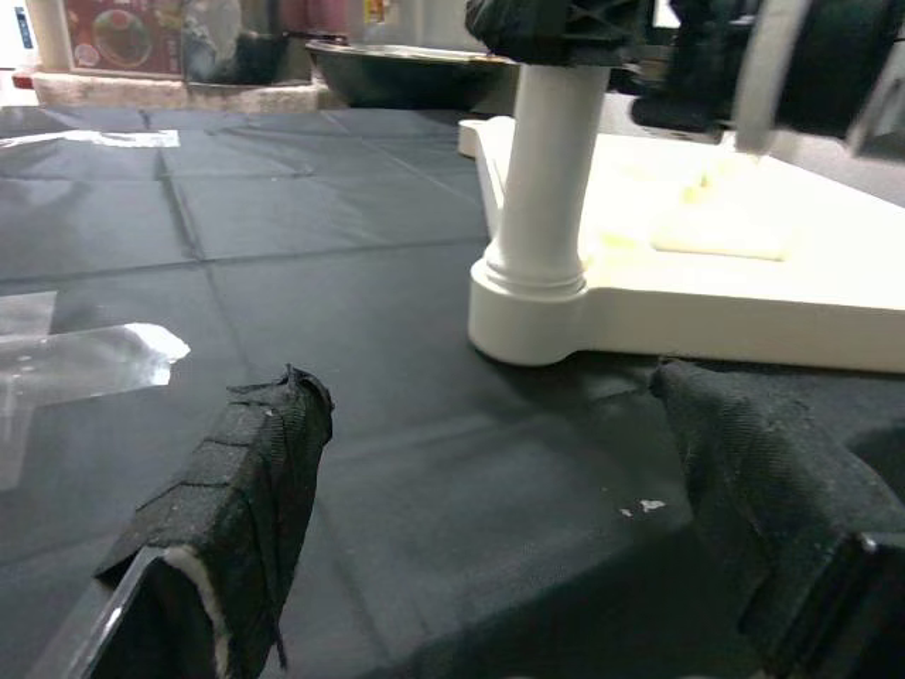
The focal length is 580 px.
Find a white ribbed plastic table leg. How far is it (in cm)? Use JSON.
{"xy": [529, 265], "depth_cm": 25.2}
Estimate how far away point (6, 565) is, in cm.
15.4
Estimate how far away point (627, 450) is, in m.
0.227
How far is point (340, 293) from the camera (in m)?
0.326
